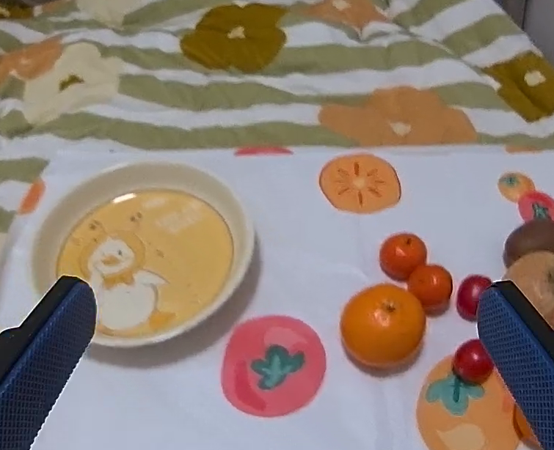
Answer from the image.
Q1. Compute the depth of the plate seen at x=244, y=243 in camera coordinates.
(a) 359 mm
(b) 224 mm
A1. a

Q2. Please give distance of the orange seen at x=381, y=325 from the plate seen at x=244, y=243.
(a) 127 mm
(b) 91 mm
(c) 179 mm
A2. a

Q3. Give me the depth of the orange seen at x=381, y=325.
(a) 294 mm
(b) 614 mm
A3. a

Q4. Depth reading at the spot at x=238, y=209?
(a) 386 mm
(b) 151 mm
(c) 94 mm
(d) 241 mm
A4. a

Q5. Looking at this photo, what's the depth of the spot at x=210, y=137?
(a) 369 mm
(b) 544 mm
(c) 801 mm
(d) 1181 mm
A5. c

Q6. How far is the spot at x=417, y=399 from where the picture was taken?
(a) 142 mm
(b) 68 mm
(c) 300 mm
A6. c

